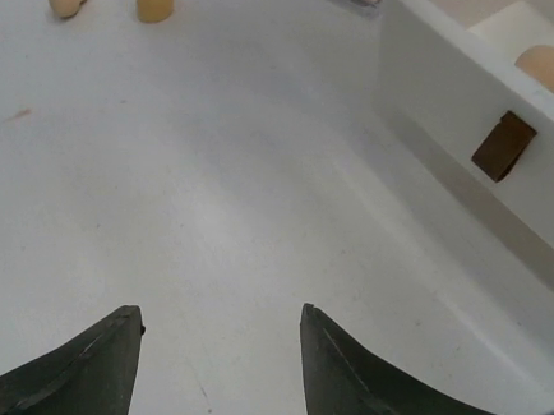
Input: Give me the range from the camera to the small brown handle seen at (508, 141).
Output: It's 27.1 cm away.
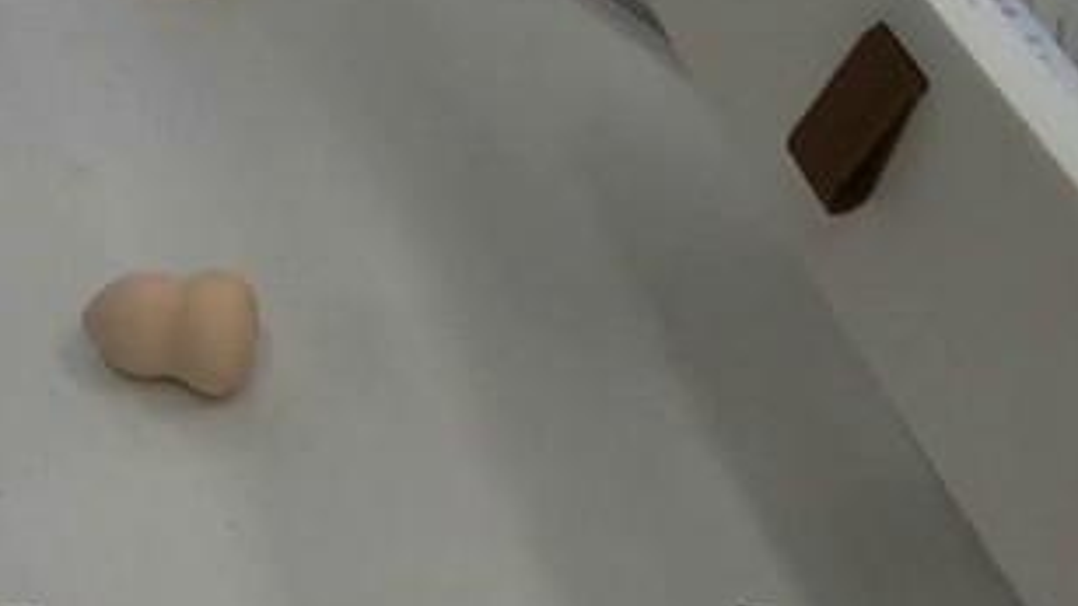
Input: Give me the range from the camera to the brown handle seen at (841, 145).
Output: It's 29.0 cm away.
